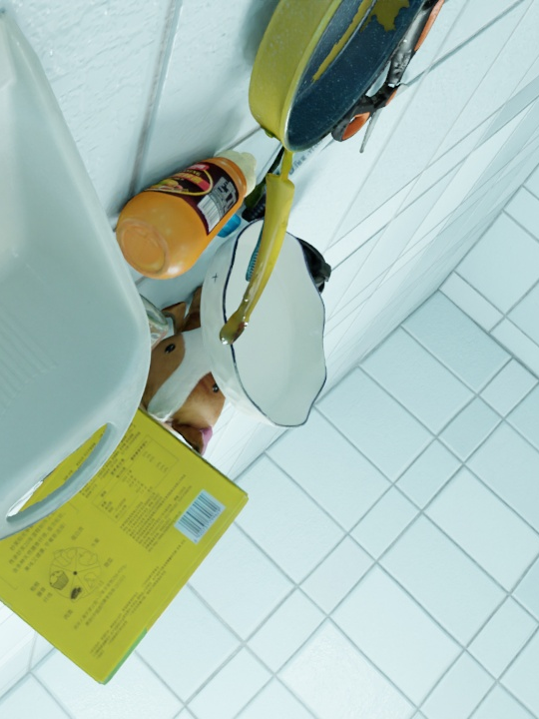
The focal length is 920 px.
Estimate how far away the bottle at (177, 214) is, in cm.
70.7
